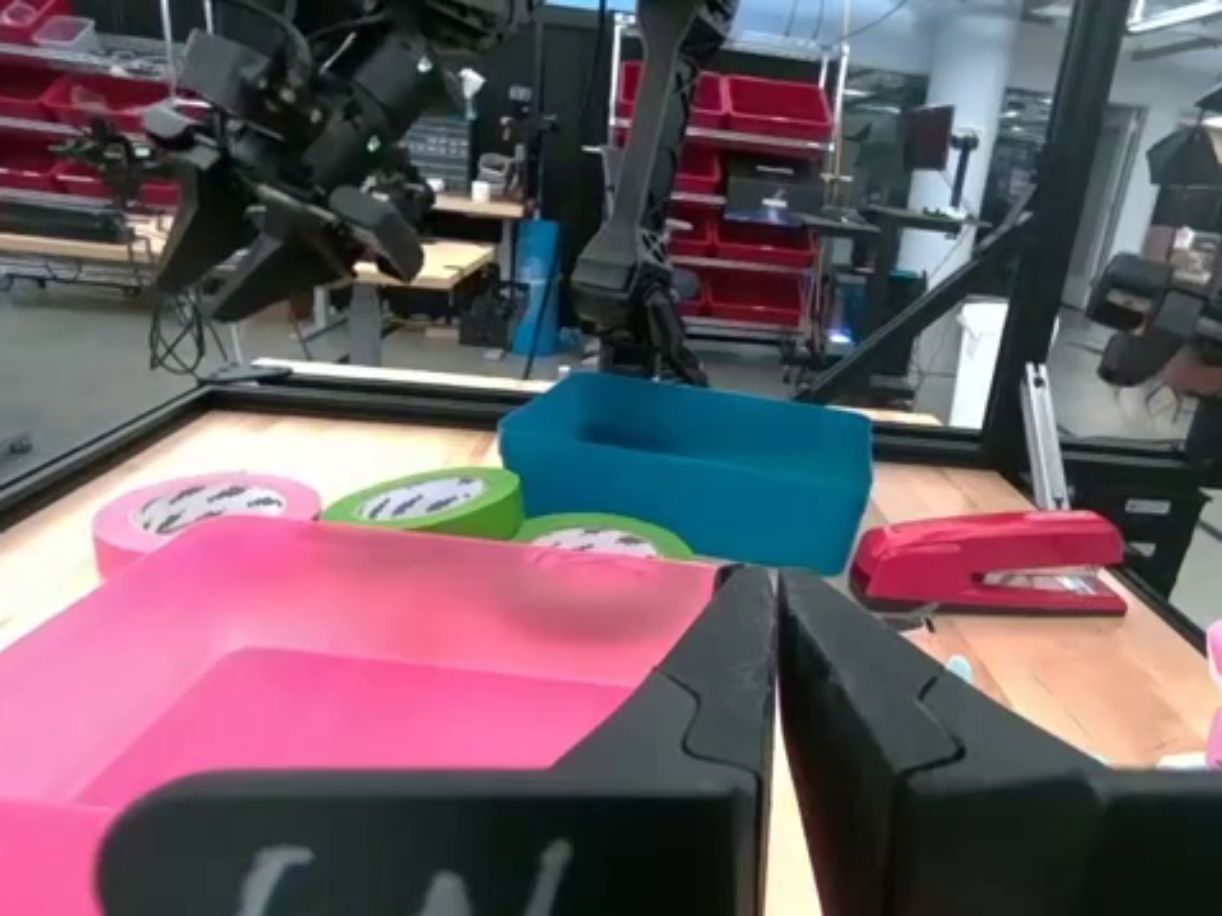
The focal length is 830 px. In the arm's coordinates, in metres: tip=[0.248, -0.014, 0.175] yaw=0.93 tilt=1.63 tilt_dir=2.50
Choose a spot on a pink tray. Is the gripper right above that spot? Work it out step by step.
Pink tray: pixel (302, 646)
Where the gripper would land: below the image
Gap right in the image ~ -0.187 m
Gap up in the image ~ 0.261 m
Image right, in the arm's axes = (cos(yaw), sin(yaw)) = (cos(0.93), sin(0.93)) = (0.598, 0.802)
Image up, in the arm's axes = (-sin(yaw), cos(yaw)) = (-0.802, 0.598)
Move = gap right * image right + gap up * image up = -0.187 * (0.598, 0.802) + 0.261 * (-0.802, 0.598) = (-0.321, 0.006) m
Goal = tip + move = (0.248, -0.014) + (-0.321, 0.006) = (-0.073, -0.008) m
Distance to move = sqrt((-0.321)**2 + 0.006**2) = 0.321 m
Lined up (within 0.02 m)? 0.321 >= 0.02, so no
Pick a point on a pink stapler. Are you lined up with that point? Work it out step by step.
Pink stapler: pixel (1006, 562)
Where the gripper would land: below the image
Gap right in the image ~ 0.193 m
Gap up in the image ~ 0.370 m
Image right, in the arm's axes = (cos(yaw), sin(yaw)) = (cos(0.93), sin(0.93)) = (0.598, 0.802)
Image up, in the arm's axes = (-sin(yaw), cos(yaw)) = (-0.802, 0.598)
Move = gap right * image right + gap up * image up = 0.193 * (0.598, 0.802) + 0.370 * (-0.802, 0.598) = (-0.181, 0.376) m
Goal = tip + move = (0.248, -0.014) + (-0.181, 0.376) = (0.067, 0.362) m
Distance to move = sqrt((-0.181)**2 + 0.376**2) = 0.417 m
Lined up (within 0.02 m)? 0.417 >= 0.02, so no
